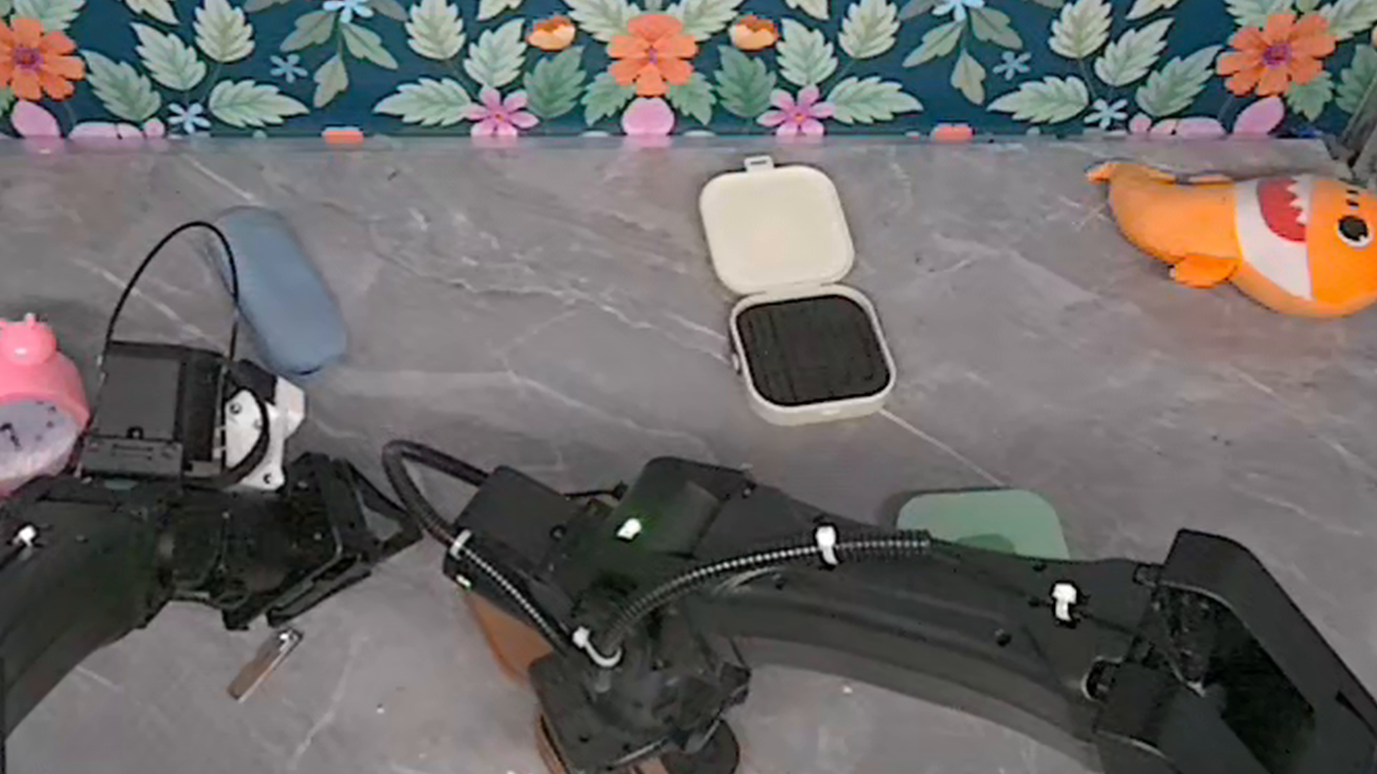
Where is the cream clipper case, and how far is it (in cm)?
(809, 345), 109.8 cm
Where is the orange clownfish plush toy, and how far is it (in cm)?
(1293, 243), 106.0 cm
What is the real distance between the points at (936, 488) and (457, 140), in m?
0.484
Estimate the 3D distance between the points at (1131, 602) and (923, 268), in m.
0.639
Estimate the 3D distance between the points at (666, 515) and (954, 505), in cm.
43.2
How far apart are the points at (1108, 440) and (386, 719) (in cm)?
52.7
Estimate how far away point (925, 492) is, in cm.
102.7
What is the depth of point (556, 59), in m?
1.196
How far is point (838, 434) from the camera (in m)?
1.059
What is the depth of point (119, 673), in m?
0.945
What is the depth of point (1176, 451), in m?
1.056
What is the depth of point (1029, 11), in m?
1.169
